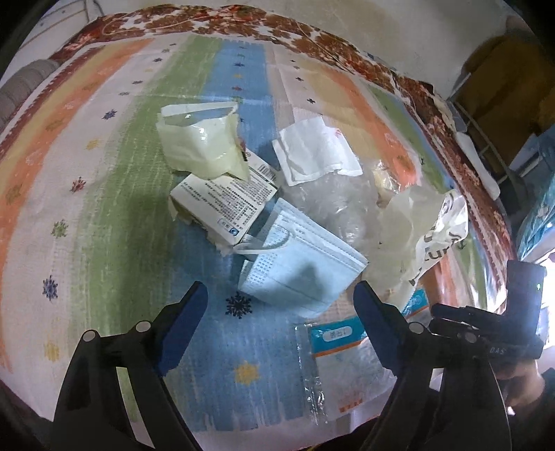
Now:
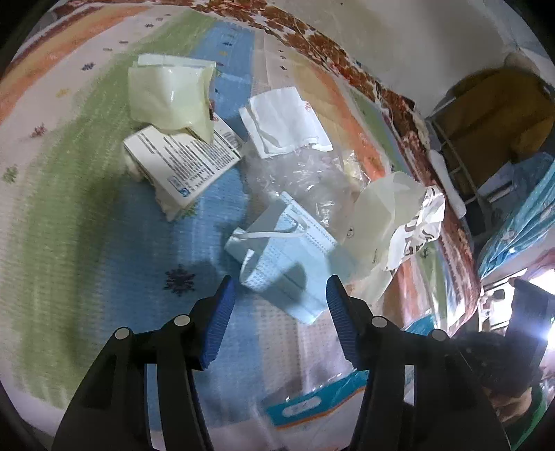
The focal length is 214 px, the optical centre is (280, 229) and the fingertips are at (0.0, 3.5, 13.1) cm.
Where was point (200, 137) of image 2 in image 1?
[238, 177]
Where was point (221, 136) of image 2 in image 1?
[256, 170]
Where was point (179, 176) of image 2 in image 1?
[227, 217]
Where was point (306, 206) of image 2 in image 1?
[335, 228]
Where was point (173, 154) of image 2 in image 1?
[218, 198]
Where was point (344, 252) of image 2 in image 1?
[375, 264]
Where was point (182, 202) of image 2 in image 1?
[233, 241]
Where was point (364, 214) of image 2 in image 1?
[390, 228]
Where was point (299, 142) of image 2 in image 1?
[323, 169]
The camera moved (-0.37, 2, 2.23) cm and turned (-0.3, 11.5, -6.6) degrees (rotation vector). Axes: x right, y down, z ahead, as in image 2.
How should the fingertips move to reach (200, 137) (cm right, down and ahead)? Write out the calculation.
Match in image 1: (238, 177)
Lens distortion: too large to triangulate
Depth ≈ 14.9 cm
Right of the camera ≈ -6.4 cm
Down from the camera ≈ -7.3 cm
Offset = (right, down, depth) - fingertips = (-6.4, -7.3, 14.9) - (0.0, 3.5, 13.1) = (-6.4, -10.8, 1.8) cm
Would the fingertips close on that exact spot? no
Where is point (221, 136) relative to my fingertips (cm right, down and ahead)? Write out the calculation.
Match in image 1: (256, 170)
Lens distortion: too large to triangulate
Depth ≈ 17.2 cm
Right of the camera ≈ -5.3 cm
Down from the camera ≈ -8.3 cm
Offset = (right, down, depth) - fingertips = (-5.3, -8.3, 17.2) - (0.0, 3.5, 13.1) = (-5.3, -11.8, 4.1) cm
Would the fingertips close on that exact spot? no
